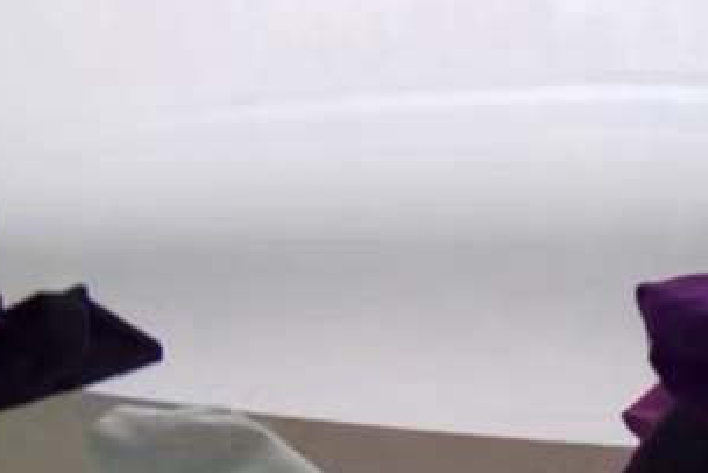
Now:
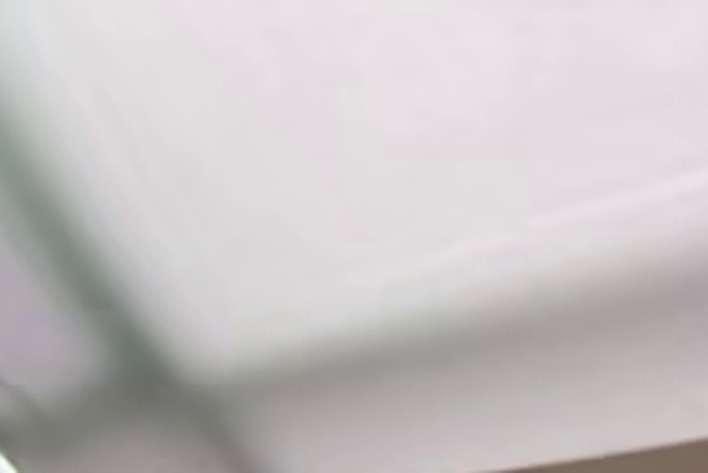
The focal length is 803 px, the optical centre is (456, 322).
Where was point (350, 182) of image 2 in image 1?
out of view
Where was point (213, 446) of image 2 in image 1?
out of view
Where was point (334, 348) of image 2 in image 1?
[85, 206]
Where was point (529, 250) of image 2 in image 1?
[357, 130]
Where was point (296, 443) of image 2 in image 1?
hidden
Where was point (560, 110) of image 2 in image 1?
out of view
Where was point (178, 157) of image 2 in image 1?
out of view
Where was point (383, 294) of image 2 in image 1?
[155, 148]
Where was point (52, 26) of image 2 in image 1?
out of view
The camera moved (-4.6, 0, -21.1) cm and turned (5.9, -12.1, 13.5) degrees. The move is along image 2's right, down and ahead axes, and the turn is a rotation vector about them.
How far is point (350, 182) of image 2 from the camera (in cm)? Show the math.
In image 1: out of view, so can't triangulate
Depth by eye ≈ 75.3 cm
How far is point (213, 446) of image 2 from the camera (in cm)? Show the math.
In image 1: out of view, so can't triangulate
Depth by eye ≈ 103.8 cm
